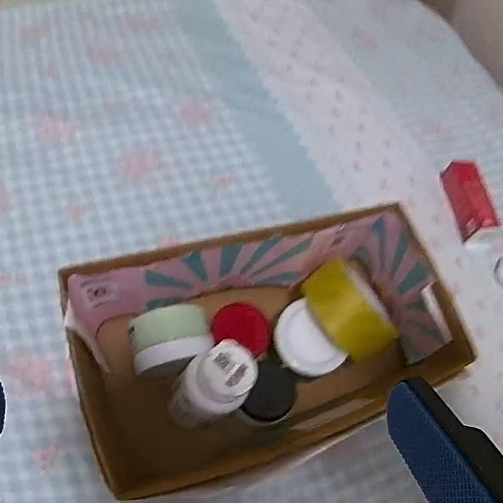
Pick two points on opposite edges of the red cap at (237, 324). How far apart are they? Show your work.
Physical size ≈ 5.5 cm
Edge pixels: (213, 316), (270, 336)
Apparent size = √((270 − 213)² + (336 − 316)²) = 60 px
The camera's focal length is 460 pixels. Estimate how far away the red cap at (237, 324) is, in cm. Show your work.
Distance = focal length × physical size ÷ apparent size = 460 × 5.5 ÷ 60 = 42.2 cm
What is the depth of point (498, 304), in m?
0.498
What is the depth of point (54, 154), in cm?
53.5
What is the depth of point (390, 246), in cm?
43.1
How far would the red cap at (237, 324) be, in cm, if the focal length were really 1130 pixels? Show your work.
Distance = focal length × physical size ÷ apparent size = 1130 × 5.5 ÷ 60 = 103.6 cm
